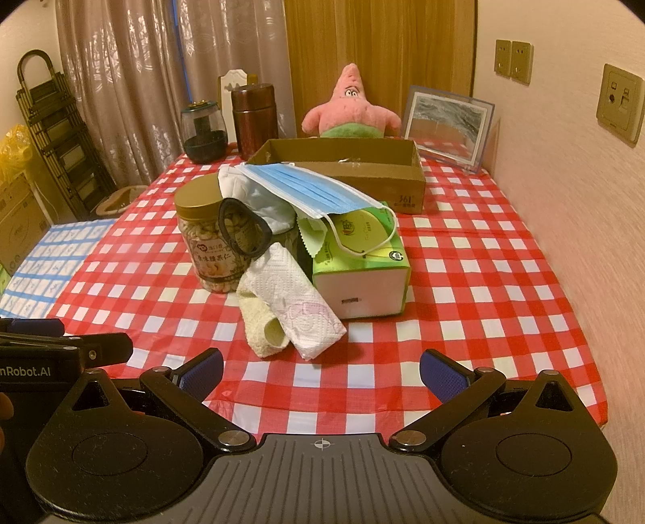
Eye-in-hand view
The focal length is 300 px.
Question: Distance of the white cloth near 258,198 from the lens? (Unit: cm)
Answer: 34.0 cm

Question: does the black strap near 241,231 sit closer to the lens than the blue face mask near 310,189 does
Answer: No

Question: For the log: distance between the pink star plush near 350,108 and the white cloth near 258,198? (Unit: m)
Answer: 0.433 m

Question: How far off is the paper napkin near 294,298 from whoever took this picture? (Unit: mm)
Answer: 306 mm

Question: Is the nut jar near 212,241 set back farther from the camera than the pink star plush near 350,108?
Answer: No

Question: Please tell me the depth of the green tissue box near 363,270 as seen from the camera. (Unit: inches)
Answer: 11.6 in

